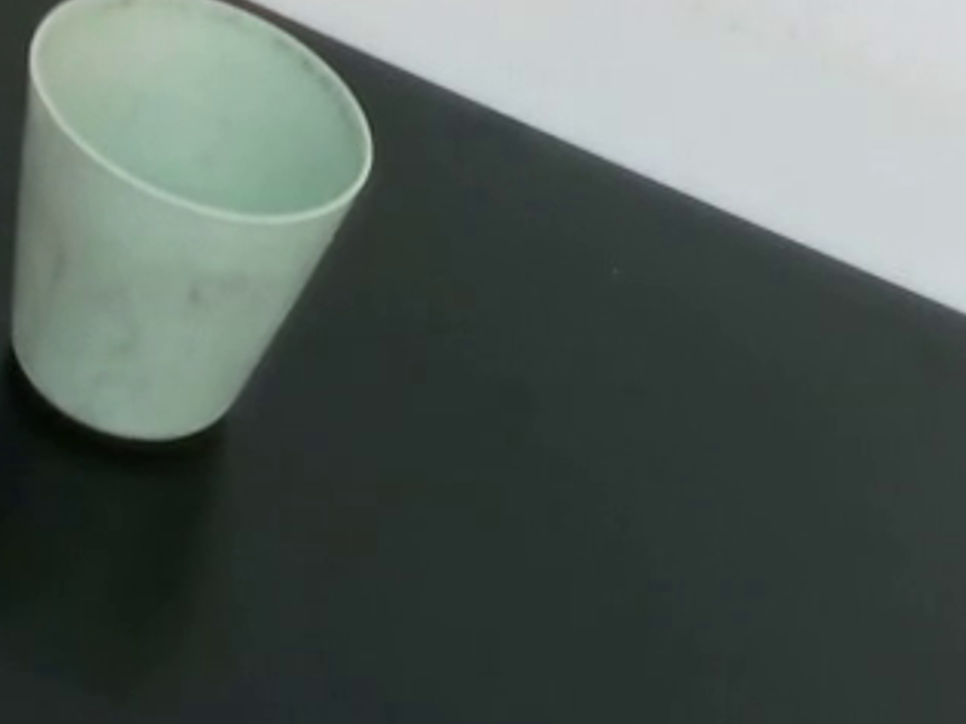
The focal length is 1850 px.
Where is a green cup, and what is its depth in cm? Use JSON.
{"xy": [200, 157], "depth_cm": 46.1}
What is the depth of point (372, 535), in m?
0.474
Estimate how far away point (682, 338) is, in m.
0.576
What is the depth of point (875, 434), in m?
0.582
